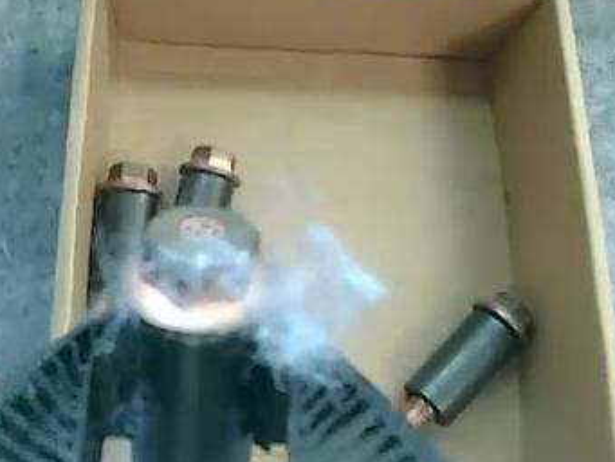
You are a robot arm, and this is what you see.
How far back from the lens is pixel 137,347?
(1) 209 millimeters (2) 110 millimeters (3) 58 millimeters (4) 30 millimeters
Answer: (2) 110 millimeters
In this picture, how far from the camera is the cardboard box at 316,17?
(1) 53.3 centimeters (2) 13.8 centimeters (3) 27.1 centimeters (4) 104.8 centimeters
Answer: (3) 27.1 centimeters
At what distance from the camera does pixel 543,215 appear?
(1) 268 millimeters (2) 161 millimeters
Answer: (1) 268 millimeters
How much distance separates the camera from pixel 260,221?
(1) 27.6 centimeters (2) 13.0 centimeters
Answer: (1) 27.6 centimeters
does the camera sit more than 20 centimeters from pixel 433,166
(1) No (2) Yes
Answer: (2) Yes
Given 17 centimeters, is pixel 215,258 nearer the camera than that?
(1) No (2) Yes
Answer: (2) Yes
